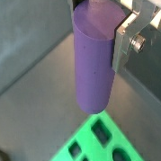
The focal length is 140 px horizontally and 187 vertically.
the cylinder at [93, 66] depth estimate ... 13 cm
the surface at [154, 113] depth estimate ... 42 cm
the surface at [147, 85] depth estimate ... 44 cm
